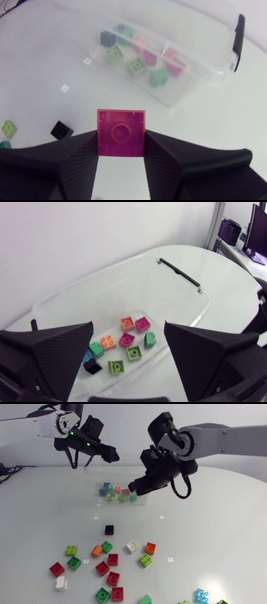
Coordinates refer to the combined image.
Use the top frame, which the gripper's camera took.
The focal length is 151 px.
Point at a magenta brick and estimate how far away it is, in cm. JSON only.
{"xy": [120, 133], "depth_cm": 9.7}
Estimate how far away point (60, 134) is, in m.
0.257
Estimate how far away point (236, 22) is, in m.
0.154
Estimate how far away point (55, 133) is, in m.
0.259
